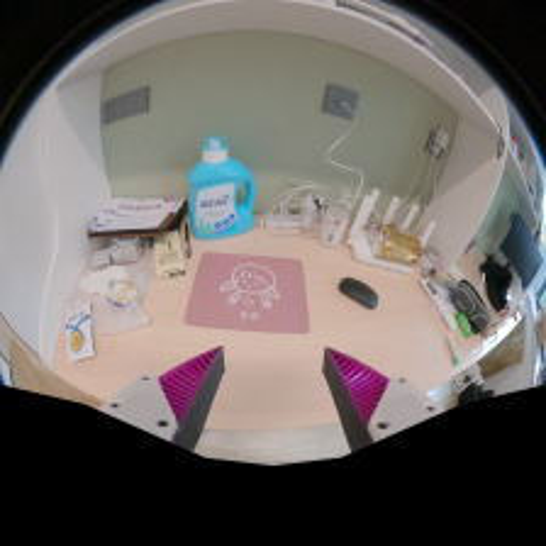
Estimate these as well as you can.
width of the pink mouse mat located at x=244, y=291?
Just about 25.6 centimeters.
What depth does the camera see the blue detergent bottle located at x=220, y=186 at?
I'd say 46.4 centimeters.
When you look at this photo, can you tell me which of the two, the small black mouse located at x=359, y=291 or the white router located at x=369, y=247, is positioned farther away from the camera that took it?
Probably the white router.
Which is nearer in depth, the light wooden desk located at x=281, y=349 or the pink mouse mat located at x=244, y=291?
Should be the light wooden desk.
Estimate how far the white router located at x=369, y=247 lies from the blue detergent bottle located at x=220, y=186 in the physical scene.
About 44.7 centimeters.
